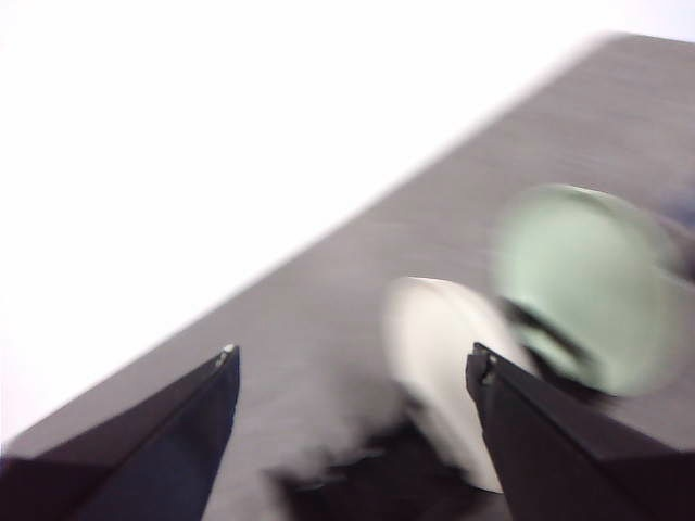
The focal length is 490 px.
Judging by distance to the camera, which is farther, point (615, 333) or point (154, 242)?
point (154, 242)

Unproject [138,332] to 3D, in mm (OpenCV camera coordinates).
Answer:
(-363, 120, 828)

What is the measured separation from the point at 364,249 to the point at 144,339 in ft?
1.317

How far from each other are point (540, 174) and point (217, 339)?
0.582m

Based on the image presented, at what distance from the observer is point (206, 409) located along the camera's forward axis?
0.347 feet

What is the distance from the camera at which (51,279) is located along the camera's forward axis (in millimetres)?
729

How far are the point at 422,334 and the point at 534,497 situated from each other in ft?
1.430

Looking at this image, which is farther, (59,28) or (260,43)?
(260,43)

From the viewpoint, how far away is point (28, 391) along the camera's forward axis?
797 millimetres

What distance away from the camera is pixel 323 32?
2.392 feet

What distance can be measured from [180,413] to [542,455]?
6.9 centimetres

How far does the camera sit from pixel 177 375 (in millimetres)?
782

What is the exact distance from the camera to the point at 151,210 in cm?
74.2

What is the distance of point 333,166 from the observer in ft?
2.764

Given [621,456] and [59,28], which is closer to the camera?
[621,456]

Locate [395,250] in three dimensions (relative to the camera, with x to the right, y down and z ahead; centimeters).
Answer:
(6.5, -1.8, 79.4)

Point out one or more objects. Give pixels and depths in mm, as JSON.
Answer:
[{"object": "cream-white plate", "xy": [440, 359], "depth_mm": 521}, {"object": "pale green plate", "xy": [582, 281], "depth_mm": 514}]

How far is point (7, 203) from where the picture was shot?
0.660 metres
